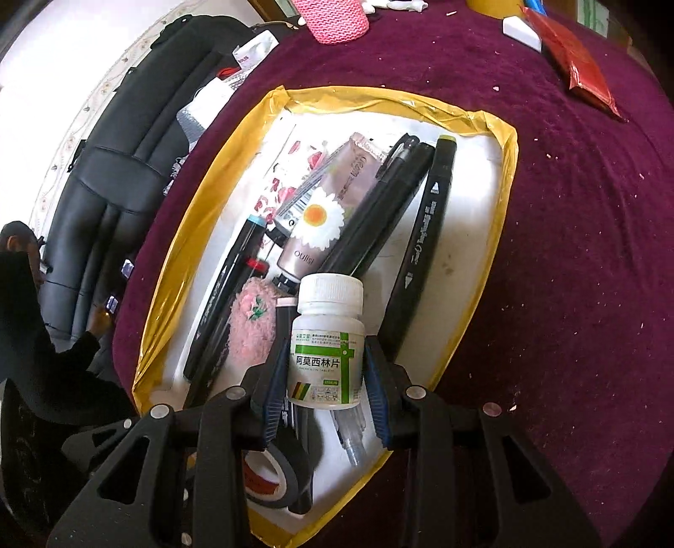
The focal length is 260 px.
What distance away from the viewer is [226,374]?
6.87 inches

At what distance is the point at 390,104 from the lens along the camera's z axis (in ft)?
0.444

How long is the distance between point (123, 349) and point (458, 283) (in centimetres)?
36.6

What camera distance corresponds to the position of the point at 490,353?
0.117m

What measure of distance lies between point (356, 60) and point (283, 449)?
1.125 ft

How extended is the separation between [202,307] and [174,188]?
0.178 meters

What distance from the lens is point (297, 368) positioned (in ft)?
0.340

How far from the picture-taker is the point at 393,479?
0.118m

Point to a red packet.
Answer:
(586, 72)

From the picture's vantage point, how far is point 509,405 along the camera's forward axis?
4.11 inches

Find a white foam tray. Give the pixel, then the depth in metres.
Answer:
(177,261), 0.177 metres

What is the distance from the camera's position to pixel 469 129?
0.383ft

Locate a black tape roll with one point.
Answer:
(270, 472)

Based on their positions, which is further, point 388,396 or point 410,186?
point 410,186

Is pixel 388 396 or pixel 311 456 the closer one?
pixel 388 396

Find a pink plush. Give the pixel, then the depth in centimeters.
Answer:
(251, 329), 14.1 centimeters

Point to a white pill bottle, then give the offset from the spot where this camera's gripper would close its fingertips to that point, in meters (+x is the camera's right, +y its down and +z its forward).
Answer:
(329, 346), offset (0.001, -0.008, -0.027)

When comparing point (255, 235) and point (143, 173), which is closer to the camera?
point (255, 235)

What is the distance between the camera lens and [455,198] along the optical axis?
0.135 meters

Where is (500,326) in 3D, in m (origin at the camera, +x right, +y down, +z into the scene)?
(0.098, 0.028, 0.118)

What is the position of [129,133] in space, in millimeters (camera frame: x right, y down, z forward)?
(-754, -556, 676)

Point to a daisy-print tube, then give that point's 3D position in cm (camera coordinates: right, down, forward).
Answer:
(320, 219), at (-0.2, -3.3, 15.0)

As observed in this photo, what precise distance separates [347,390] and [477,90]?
0.798 ft
